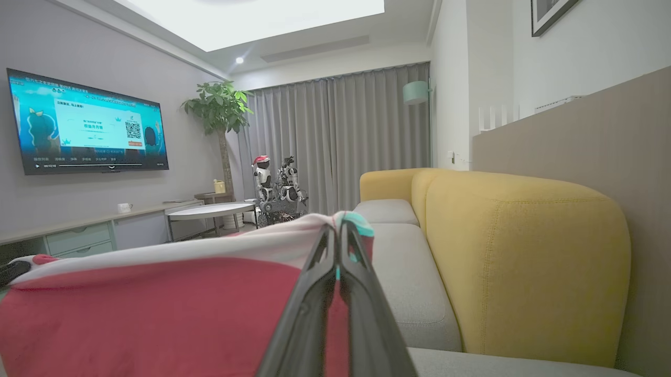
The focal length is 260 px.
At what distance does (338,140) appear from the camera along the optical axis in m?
3.936

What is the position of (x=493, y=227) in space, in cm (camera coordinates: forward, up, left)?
(56.1, -3.9, -34.4)

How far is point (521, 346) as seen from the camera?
0.557 m

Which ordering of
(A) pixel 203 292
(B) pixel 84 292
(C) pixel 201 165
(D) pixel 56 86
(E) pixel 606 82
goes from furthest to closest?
(C) pixel 201 165 → (D) pixel 56 86 → (E) pixel 606 82 → (B) pixel 84 292 → (A) pixel 203 292

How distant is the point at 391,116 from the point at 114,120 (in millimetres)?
3219

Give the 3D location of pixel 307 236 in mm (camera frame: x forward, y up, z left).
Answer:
(107, -11, 12)

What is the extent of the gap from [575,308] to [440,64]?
2810mm

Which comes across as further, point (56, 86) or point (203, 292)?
point (56, 86)

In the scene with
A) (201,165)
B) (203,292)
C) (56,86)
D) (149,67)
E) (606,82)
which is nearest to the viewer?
(203,292)

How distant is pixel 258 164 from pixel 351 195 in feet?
4.927

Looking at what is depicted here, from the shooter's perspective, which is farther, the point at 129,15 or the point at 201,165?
the point at 201,165

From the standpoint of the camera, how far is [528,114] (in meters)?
1.466

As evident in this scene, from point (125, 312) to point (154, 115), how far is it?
331.6 cm

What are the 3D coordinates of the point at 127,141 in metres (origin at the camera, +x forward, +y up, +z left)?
(2.408, 0.656, 1.993)

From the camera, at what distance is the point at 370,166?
3.889 m

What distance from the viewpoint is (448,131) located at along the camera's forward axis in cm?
241.3

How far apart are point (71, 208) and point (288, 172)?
231.4cm

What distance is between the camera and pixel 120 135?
7.689 feet

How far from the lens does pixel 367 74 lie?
12.200 feet

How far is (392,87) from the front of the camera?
3.671 m

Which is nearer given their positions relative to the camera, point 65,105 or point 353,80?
point 65,105

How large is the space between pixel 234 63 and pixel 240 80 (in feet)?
1.013

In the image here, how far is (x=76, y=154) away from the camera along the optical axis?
6.523ft
